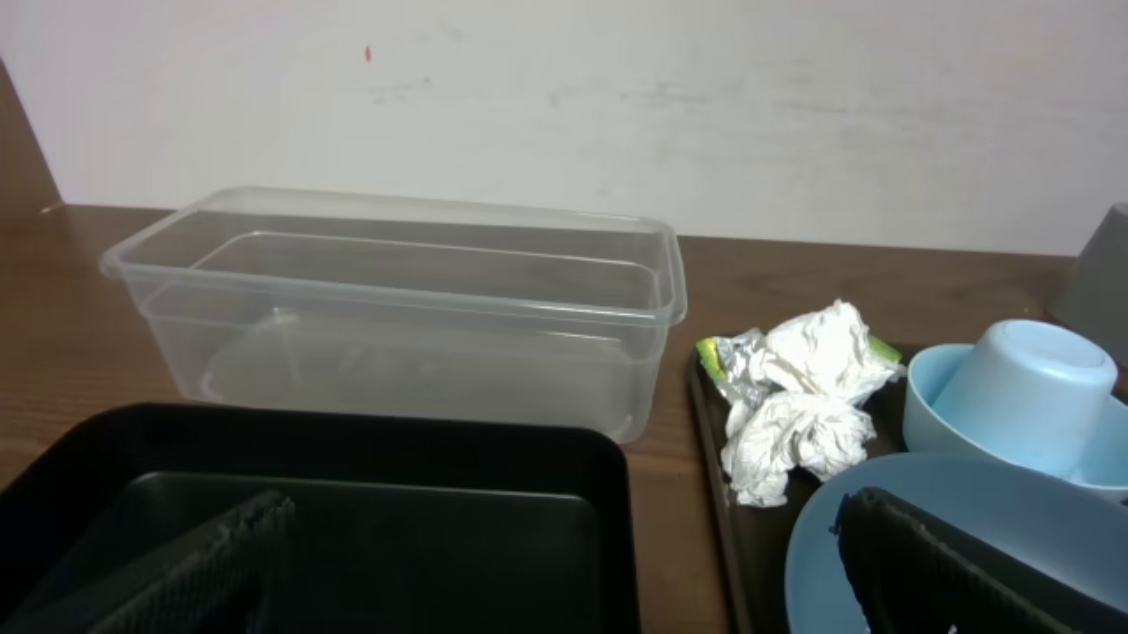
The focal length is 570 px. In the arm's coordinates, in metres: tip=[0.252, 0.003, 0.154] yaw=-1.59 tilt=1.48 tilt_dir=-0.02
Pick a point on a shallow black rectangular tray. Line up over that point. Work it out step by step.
Shallow black rectangular tray: pixel (319, 462)
Spot straight below the gripper: below the image
Offset right in the image ≈ -0.120 m
Offset up in the image ≈ 0.153 m
Image right, in the arm's axes = (cos(yaw), sin(yaw)) = (cos(-1.59), sin(-1.59)) = (-0.019, -1.000)
Image up, in the arm's axes = (-sin(yaw), cos(yaw)) = (1.000, -0.019)
Move = offset right · image right + offset up · image up = -0.120 · (-0.019, -1.000) + 0.153 · (1.000, -0.019) = (0.155, 0.117) m
Target = tip + move = (0.252, 0.003) + (0.155, 0.117) = (0.407, 0.120) m
Distance to move = √(0.155² + 0.117²) = 0.194 m
Lined up to begin with (within 0.02 m)? 0.194 ≥ 0.02, so no
